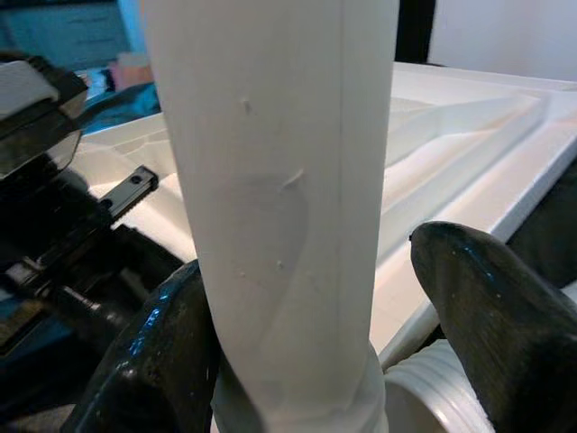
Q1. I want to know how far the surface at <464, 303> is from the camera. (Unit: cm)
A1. 7.1 cm.

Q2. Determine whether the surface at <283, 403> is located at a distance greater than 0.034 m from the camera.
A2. Yes.

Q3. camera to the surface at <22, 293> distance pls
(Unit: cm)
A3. 14.2 cm.

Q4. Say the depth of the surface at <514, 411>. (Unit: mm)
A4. 61 mm.

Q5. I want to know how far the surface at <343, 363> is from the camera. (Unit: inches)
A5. 2.8 in.

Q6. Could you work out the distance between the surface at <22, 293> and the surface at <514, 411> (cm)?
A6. 16.4 cm.

